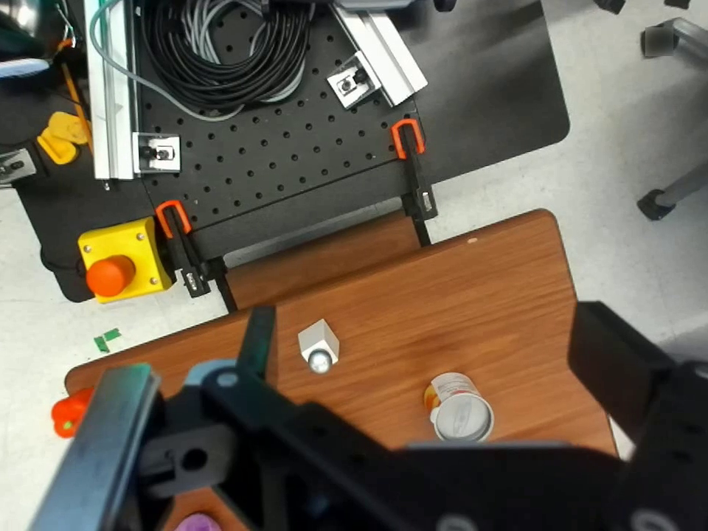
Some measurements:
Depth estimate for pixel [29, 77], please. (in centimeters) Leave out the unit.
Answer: 55.5
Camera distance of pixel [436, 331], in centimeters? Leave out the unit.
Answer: 64.1
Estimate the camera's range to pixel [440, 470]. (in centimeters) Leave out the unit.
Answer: 8.6
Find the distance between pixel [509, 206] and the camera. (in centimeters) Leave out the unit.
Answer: 133.5
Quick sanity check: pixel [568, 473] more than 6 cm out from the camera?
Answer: Yes
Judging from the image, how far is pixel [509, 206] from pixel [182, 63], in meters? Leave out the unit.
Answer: 0.967
